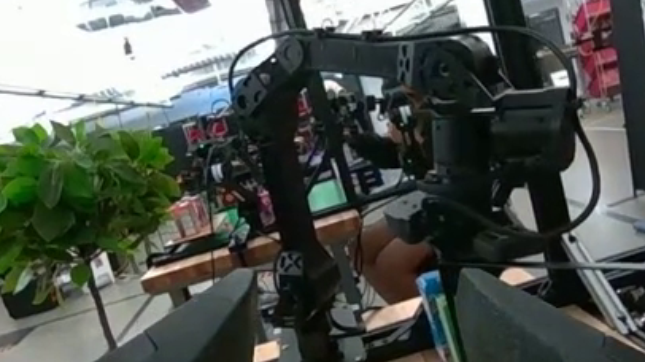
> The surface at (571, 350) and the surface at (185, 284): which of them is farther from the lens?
the surface at (185, 284)
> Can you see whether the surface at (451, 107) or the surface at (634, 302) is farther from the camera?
the surface at (634, 302)
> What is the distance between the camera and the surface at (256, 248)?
170.9cm
